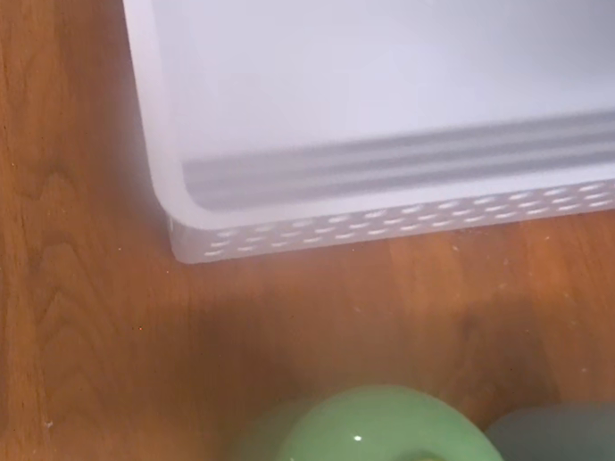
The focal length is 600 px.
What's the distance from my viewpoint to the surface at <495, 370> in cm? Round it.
~31 cm
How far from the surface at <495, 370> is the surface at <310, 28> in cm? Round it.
~18 cm
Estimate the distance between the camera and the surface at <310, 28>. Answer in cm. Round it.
~33 cm
